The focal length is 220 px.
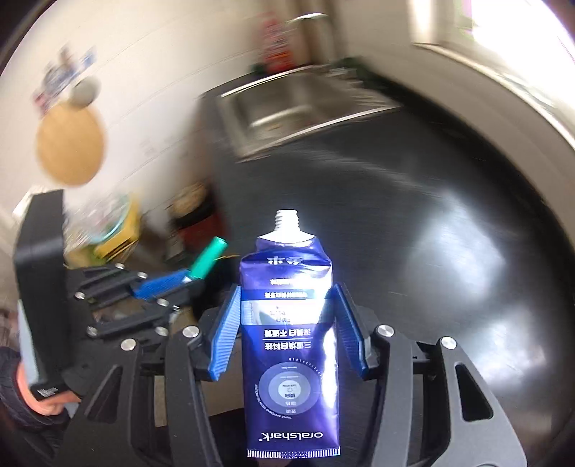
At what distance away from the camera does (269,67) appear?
71.1 cm

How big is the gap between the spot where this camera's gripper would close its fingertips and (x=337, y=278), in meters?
0.15

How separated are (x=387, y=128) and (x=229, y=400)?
1226 millimetres

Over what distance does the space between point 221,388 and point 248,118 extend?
1.24m

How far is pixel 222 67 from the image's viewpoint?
0.75 m

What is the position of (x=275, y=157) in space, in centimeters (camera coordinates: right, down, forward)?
(-2.7, -15.3, 41.2)

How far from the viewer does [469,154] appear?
0.32 meters

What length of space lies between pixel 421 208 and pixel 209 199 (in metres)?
1.04

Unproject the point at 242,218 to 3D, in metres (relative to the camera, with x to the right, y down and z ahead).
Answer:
(-0.076, -0.027, 0.350)

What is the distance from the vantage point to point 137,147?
86.2 centimetres

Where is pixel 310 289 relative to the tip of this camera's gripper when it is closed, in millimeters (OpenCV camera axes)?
(9, -9, -21)

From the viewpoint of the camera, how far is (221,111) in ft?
1.99

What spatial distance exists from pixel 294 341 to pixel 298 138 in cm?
41.3

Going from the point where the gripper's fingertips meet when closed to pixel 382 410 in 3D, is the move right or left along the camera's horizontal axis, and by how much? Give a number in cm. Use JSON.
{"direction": "right", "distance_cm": 2.4}

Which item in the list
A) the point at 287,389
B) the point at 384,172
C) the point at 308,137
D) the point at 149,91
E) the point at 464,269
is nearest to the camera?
the point at 287,389

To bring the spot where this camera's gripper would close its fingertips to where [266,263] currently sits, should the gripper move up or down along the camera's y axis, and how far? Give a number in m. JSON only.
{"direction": "up", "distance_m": 0.022}

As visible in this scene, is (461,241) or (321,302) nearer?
(321,302)

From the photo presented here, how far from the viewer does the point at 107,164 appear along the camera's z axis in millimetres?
822

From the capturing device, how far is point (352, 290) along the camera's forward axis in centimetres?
25.6

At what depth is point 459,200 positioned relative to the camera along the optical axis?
279 mm

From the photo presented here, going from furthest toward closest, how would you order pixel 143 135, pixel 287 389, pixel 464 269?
pixel 143 135
pixel 464 269
pixel 287 389

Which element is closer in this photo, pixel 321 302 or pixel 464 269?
pixel 321 302

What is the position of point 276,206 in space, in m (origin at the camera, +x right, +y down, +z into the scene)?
(-0.020, -0.046, 0.346)

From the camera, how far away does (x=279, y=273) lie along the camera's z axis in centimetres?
11.1

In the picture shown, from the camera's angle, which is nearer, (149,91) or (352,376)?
(352,376)

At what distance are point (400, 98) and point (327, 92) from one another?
254mm

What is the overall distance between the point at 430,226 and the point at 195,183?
1220 millimetres
